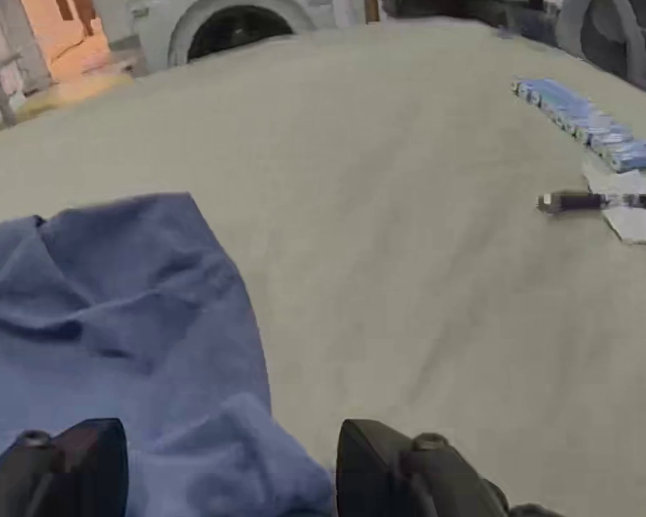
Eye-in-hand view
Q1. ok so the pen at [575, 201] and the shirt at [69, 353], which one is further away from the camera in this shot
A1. the pen

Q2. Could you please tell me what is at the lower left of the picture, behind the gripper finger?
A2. A crumpled blue cloth

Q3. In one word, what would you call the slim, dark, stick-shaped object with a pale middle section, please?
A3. Pen

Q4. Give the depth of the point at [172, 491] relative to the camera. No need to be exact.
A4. 124 mm

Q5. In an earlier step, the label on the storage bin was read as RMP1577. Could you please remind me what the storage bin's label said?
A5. RMP1577

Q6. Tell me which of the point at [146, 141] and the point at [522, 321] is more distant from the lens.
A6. the point at [146, 141]

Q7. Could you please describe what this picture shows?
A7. A robot gripper's dark fingers reach over a pale, cloth-like surface with a crumpled piece of fabric on the left and a few small items on the right.

